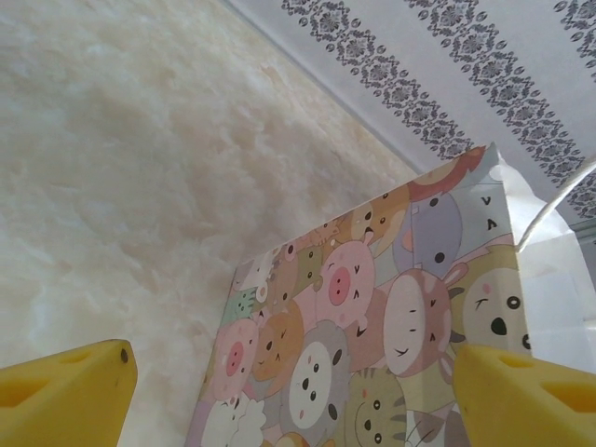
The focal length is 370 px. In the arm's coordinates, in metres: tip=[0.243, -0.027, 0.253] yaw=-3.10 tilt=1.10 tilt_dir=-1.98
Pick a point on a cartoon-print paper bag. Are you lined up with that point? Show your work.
Cartoon-print paper bag: pixel (348, 321)
Where the gripper would land if lowered vertically: (69, 392)
Error right in the picture ≈ 0.107 m
Error up in the picture ≈ 0.038 m
Picture right, in the arm's axes = (cos(yaw), sin(yaw)) = (cos(-3.10), sin(-3.10)) = (-0.999, -0.042)
Picture up, in the arm's axes = (-sin(yaw), cos(yaw)) = (0.042, -0.999)
Move = error right × picture right + error up × picture up = 0.107 × (-0.999, -0.042) + 0.038 × (0.042, -0.999) = (-0.105, -0.042) m
Goal = tip + move = (0.243, -0.027) + (-0.105, -0.042) = (0.138, -0.069) m
Length of the move = √((-0.105)² + (-0.042)²) = 0.113 m
Lined up (within 0.02 m)? 0.113 ≥ 0.02, so no
